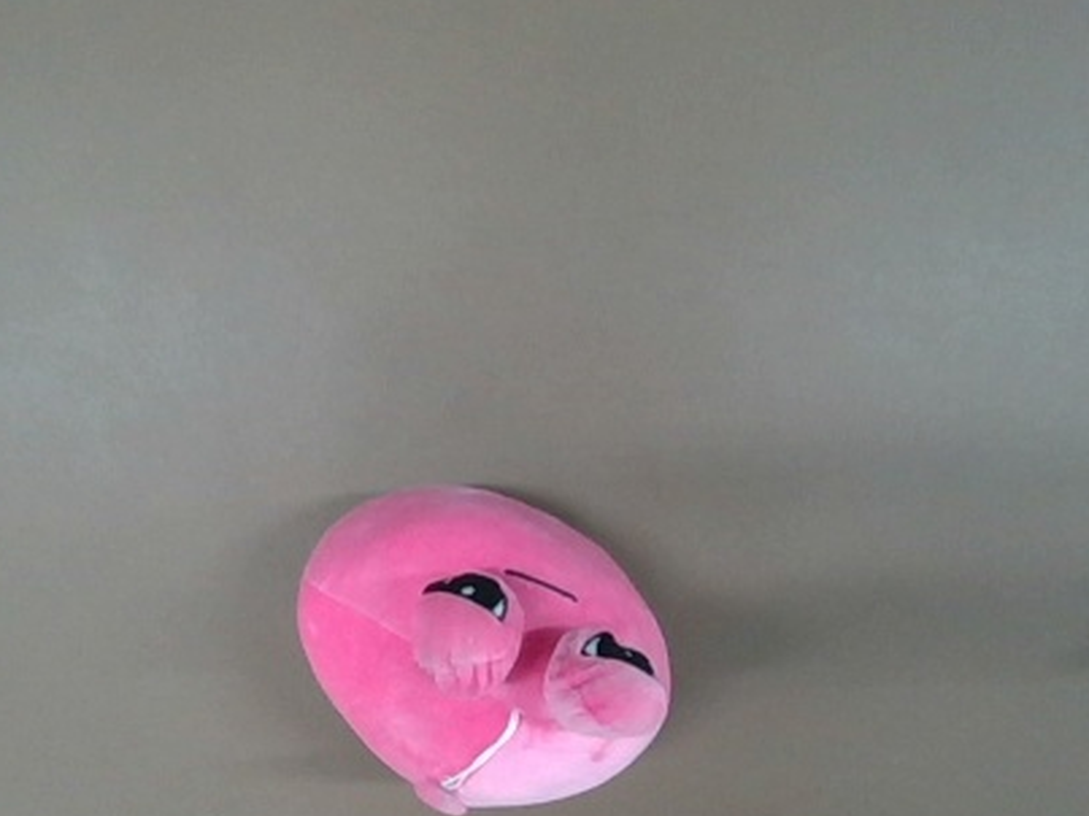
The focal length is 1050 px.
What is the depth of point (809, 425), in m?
0.58
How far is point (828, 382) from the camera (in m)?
0.58
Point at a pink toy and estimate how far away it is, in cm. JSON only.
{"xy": [479, 639], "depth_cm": 40.1}
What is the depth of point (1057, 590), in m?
0.60
